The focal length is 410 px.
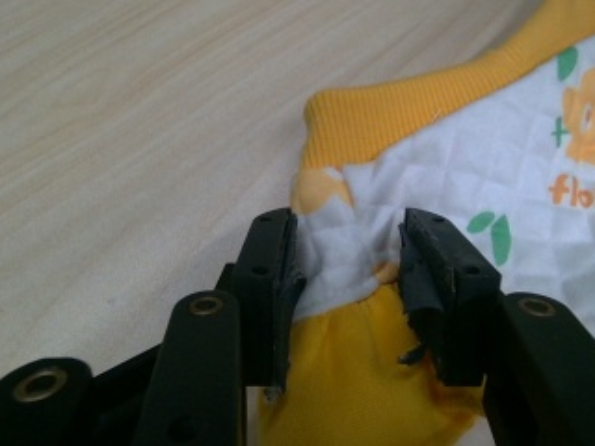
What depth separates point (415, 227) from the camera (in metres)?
0.08

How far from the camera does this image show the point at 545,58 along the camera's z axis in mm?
120

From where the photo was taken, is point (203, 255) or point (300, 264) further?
point (203, 255)

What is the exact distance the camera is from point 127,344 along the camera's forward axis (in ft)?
0.36

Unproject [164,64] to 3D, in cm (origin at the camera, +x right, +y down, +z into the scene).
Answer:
(-4.6, -5.5, 14.0)

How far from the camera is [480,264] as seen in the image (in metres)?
0.07

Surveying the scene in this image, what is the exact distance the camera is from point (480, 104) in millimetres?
97

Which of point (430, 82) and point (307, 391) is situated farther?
point (430, 82)

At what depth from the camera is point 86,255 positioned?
11.8 cm

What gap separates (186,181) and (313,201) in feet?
0.16

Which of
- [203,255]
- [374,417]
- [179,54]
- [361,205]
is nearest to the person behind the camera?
[374,417]

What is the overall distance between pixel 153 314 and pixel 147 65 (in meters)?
0.09

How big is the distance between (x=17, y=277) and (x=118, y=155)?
0.147ft

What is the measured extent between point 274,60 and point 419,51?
0.05 metres

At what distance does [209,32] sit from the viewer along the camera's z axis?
0.476ft

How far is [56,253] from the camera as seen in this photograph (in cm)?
11.8

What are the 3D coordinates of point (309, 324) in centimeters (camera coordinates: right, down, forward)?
(0.3, 2.1, 8.2)
